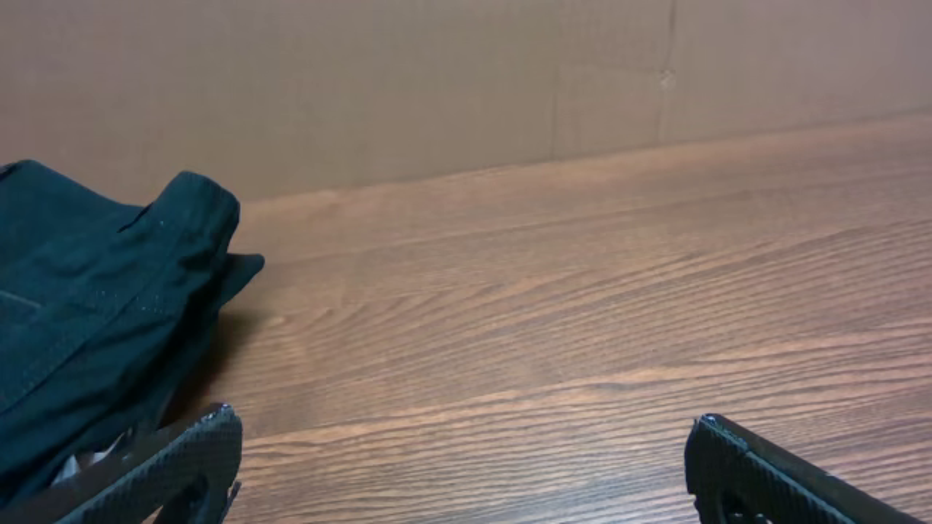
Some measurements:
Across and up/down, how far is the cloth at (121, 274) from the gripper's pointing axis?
Left 19.1 cm; down 4.8 cm.

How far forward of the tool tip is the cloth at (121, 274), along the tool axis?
15.9 cm.

